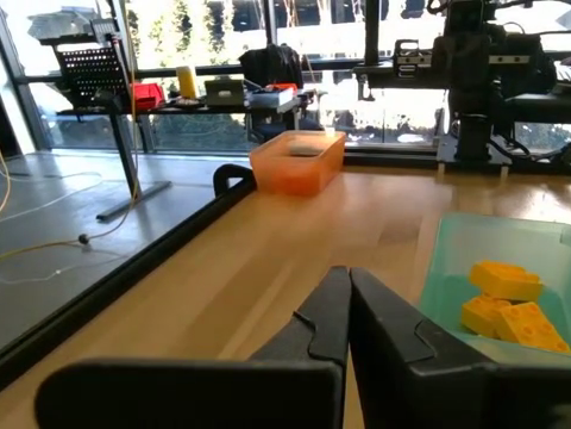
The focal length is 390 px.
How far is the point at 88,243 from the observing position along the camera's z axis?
104.85 inches

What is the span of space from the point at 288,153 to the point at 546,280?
47.7 centimetres

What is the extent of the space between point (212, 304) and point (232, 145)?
362.8cm

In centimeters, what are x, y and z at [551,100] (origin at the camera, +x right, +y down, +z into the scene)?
(59.2, -25.3, 81.2)

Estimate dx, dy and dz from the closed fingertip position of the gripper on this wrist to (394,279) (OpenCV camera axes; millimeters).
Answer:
(96, 48, 287)

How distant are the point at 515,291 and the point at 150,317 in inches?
13.23

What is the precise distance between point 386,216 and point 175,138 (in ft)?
12.722

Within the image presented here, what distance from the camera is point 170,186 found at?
3.575 m

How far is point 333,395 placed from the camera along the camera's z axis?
0.036m

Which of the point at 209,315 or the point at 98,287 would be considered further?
the point at 98,287

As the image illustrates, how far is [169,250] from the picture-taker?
488 mm

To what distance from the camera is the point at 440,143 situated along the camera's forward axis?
0.748m

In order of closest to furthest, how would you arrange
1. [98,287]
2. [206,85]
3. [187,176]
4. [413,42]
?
1. [98,287]
2. [413,42]
3. [206,85]
4. [187,176]

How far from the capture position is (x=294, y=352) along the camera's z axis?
0.061 m

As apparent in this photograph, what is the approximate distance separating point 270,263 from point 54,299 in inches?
81.39

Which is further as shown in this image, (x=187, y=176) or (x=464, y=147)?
(x=187, y=176)

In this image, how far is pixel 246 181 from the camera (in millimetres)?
678

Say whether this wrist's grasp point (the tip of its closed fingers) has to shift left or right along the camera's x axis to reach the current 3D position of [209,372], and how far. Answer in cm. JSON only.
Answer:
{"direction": "left", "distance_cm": 2.5}

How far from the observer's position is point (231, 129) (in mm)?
3828

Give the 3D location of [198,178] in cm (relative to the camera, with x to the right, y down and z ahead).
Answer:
(-80.6, -33.6, 365.2)

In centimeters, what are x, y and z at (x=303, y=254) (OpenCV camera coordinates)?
(2.3, 4.8, 46.0)

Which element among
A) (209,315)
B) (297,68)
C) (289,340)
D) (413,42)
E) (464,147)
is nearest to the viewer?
(289,340)

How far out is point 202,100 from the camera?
216.8 centimetres

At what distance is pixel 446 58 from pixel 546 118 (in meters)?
0.461

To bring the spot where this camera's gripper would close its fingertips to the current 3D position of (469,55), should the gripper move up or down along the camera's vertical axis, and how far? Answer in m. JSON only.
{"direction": "up", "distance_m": 0.239}

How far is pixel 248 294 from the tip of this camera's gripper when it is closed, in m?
0.295

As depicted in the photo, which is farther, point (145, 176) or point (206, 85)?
point (145, 176)
